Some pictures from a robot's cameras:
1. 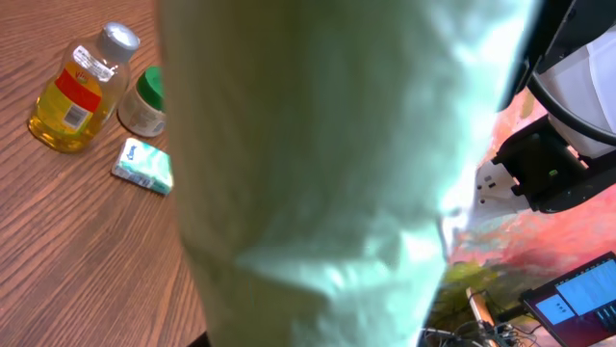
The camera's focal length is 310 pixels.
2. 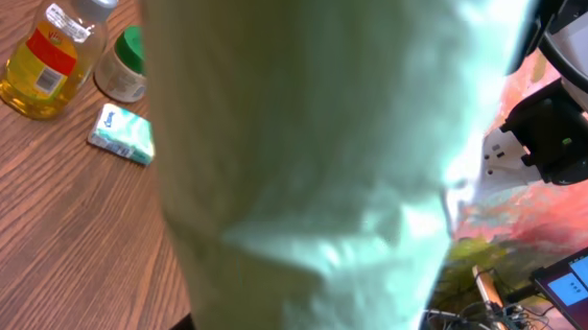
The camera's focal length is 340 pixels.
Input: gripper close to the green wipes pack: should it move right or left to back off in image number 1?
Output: right
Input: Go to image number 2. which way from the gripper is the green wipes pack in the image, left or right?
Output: left
